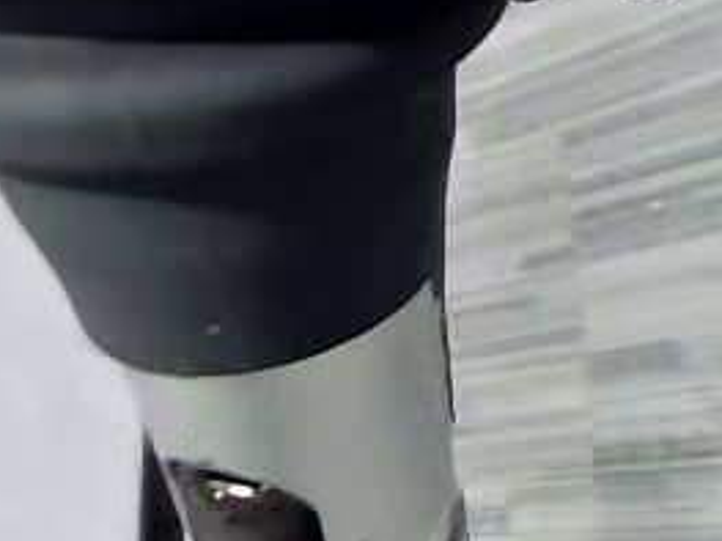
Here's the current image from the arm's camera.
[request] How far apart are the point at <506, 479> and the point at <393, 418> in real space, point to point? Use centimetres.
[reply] It's about 71.4 cm.
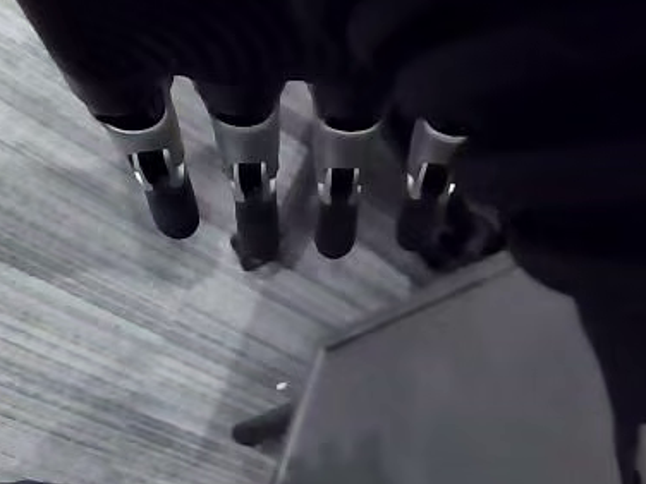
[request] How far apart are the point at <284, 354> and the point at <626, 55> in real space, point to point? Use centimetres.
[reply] It's about 66.1 cm.
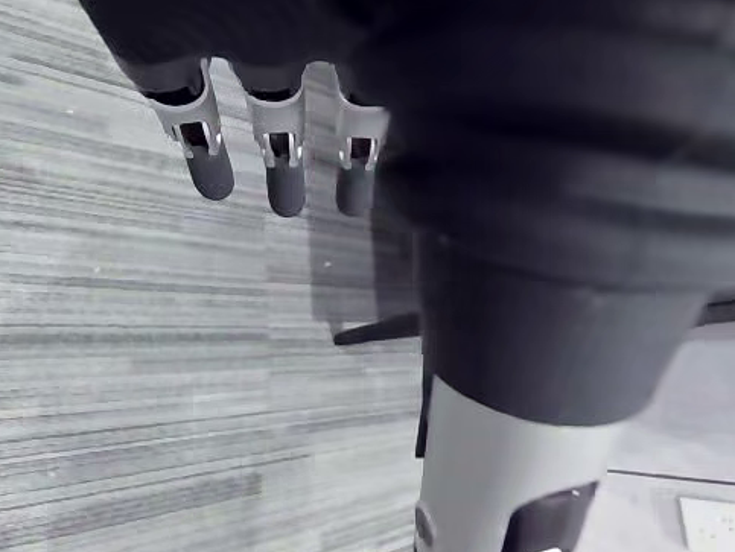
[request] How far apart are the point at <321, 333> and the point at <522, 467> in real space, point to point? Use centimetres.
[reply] It's about 71.7 cm.
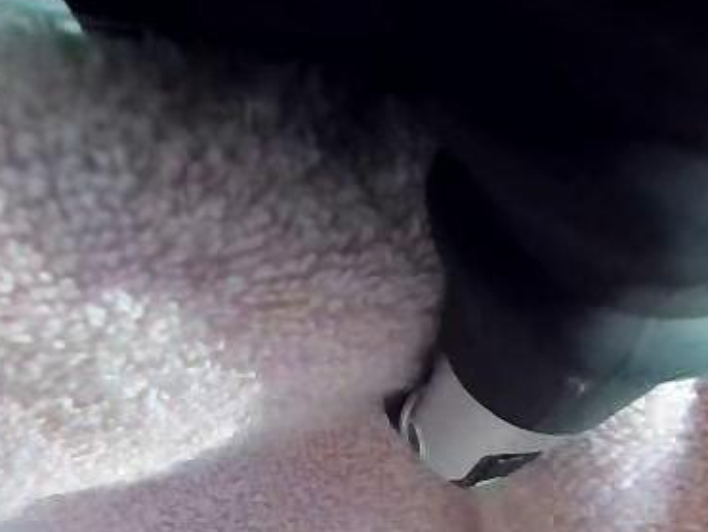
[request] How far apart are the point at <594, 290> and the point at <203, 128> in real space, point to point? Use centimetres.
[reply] It's about 6.2 cm.
